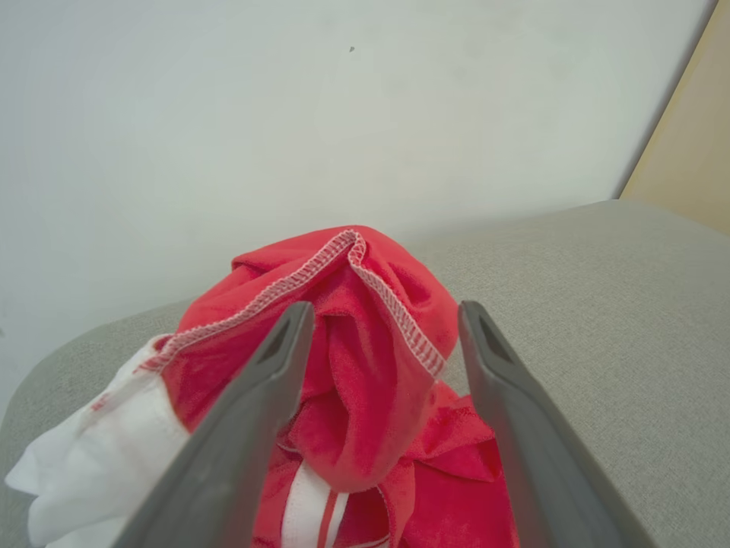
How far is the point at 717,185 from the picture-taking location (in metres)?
0.631

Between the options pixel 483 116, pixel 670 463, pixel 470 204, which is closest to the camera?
pixel 670 463

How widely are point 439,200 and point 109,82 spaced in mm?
426

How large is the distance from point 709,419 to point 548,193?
21.50 inches

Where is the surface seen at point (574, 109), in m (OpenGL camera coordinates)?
(0.354, 0.280, -0.613)

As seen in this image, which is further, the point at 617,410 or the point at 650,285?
the point at 650,285

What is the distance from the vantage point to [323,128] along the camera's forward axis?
0.456m

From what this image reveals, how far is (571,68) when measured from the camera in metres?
0.562

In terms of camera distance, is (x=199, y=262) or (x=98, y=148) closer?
(x=98, y=148)

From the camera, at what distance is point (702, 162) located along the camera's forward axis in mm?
646

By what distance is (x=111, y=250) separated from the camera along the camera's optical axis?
1.414ft

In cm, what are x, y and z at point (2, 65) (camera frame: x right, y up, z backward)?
(-29.3, 16.8, -31.5)

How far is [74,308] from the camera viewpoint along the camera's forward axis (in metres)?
0.448

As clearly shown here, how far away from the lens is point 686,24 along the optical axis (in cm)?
59.7

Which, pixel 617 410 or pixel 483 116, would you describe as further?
pixel 483 116

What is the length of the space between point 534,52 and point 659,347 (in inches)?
17.19

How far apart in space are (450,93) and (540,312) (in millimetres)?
331

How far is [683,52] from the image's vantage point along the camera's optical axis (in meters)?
0.630

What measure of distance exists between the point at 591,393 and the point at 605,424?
2.5 centimetres

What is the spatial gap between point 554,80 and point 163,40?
523 millimetres

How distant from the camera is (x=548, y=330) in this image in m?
0.303

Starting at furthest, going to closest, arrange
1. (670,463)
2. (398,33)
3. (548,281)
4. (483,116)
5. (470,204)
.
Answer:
1. (470,204)
2. (483,116)
3. (398,33)
4. (548,281)
5. (670,463)

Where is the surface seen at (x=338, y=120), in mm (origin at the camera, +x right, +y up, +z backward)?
(-31, 183, -460)
